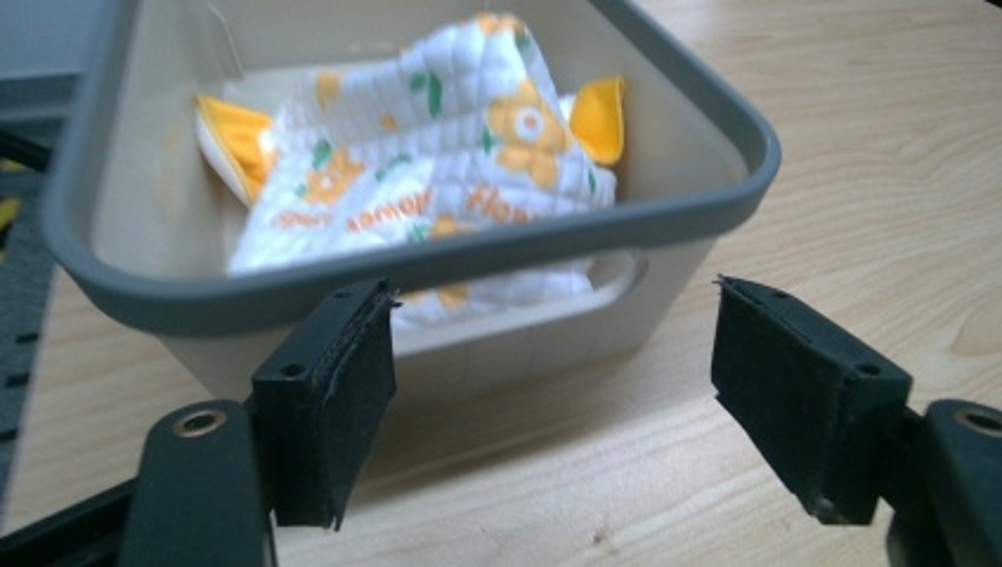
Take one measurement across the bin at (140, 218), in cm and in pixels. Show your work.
Actual span: about 17.6 cm
Opposite edges: (46, 199), (759, 199)
Apparent span = 759 - 46 = 713 px
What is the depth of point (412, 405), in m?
0.176
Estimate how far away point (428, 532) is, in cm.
15.5
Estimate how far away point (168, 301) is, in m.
0.105
